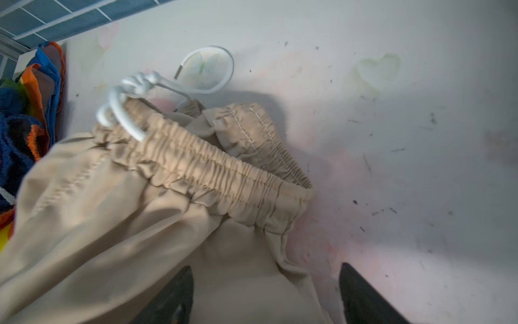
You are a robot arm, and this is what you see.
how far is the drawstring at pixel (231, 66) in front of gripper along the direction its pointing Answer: 186 mm
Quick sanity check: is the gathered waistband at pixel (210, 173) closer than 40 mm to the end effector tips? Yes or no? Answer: no
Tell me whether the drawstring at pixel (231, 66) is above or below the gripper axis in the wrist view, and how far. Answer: 91 mm up
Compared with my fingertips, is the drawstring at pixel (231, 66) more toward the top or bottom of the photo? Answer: top
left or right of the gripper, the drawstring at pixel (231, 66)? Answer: left
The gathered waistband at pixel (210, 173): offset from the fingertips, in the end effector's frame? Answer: 35 mm left, 27 mm up, 49 mm forward
